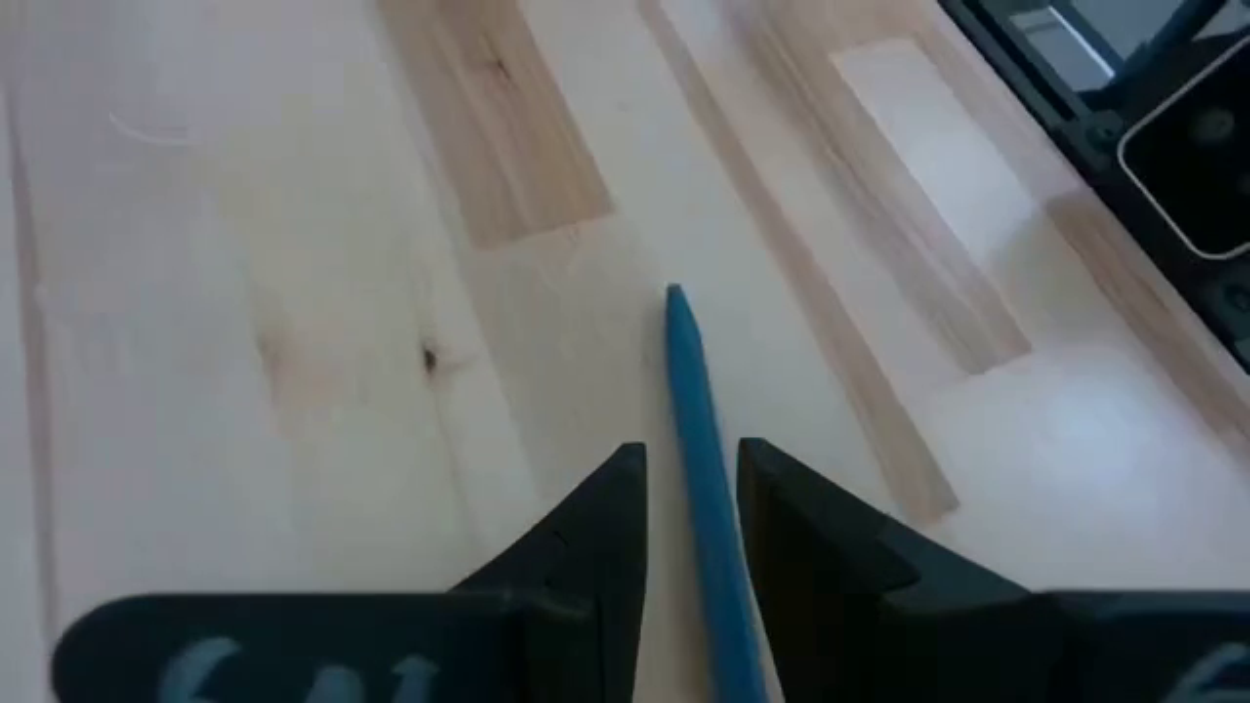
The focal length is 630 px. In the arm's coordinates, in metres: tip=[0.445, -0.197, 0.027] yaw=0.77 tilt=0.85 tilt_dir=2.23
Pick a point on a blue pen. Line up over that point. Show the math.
Blue pen: pixel (723, 569)
Where the gripper would land: (663, 512)
Error right in the image ≈ 0.012 m
Error up in the image ≈ -0.013 m
Image right, in the arm's axes = (cos(yaw), sin(yaw)) = (cos(0.77), sin(0.77)) = (0.718, 0.696)
Image up, in the arm's axes = (-sin(yaw), cos(yaw)) = (-0.696, 0.718)
Move = error right * image right + error up * image up = 0.012 * (0.718, 0.696) + (-0.013) * (-0.696, 0.718) = (0.018, -0.001) m
Goal = tip + move = (0.445, -0.197) + (0.018, -0.001) = (0.463, -0.198) m
Length of the move = sqrt(0.018^2 + (-0.001)^2) = 0.018 m
Lined up before the move (within 0.02 m)? 0.018 < 0.02, so yes
